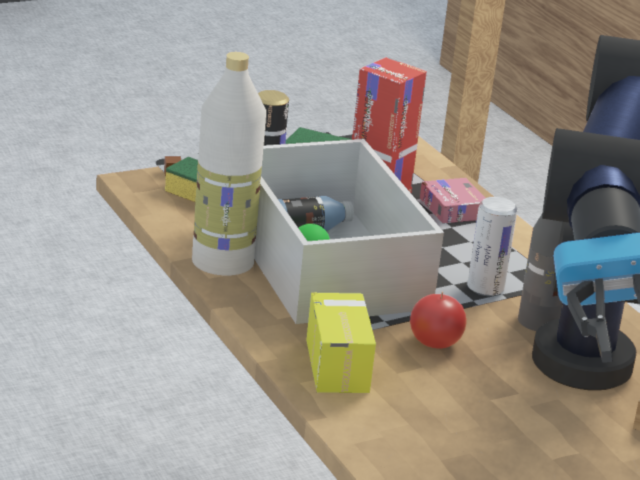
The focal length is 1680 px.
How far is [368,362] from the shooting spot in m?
2.083

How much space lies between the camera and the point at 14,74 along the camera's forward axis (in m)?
4.545

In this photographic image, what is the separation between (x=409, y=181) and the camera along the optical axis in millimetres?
2603

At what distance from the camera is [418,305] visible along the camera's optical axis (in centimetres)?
219.9

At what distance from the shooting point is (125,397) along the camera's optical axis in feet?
10.544

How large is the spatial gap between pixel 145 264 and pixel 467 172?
84.6 centimetres

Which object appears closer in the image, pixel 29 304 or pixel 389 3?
pixel 29 304

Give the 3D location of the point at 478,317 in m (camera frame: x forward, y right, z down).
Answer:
(2.299, 0.217, 0.106)

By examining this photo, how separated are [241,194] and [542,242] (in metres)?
0.412

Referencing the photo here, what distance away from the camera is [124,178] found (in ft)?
8.461

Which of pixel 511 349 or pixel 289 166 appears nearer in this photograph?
pixel 511 349

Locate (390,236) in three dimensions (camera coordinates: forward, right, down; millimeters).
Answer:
(2225, 94, -5)

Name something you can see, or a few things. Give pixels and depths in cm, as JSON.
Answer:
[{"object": "bottle", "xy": [229, 172], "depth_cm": 226.4}, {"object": "box", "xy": [340, 343], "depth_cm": 206.6}]

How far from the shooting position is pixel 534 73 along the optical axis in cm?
446.1

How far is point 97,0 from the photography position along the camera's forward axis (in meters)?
5.105

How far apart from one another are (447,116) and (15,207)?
1037mm

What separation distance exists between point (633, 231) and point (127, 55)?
3.204m

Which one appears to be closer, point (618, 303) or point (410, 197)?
point (618, 303)
